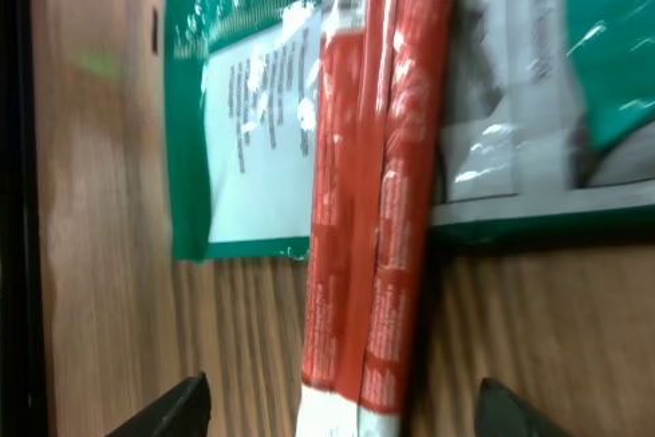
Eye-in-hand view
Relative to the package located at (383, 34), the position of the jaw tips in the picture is lower.
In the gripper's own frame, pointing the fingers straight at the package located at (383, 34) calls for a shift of 9 mm to the right and 73 mm up.
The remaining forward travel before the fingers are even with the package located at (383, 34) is 29 mm.
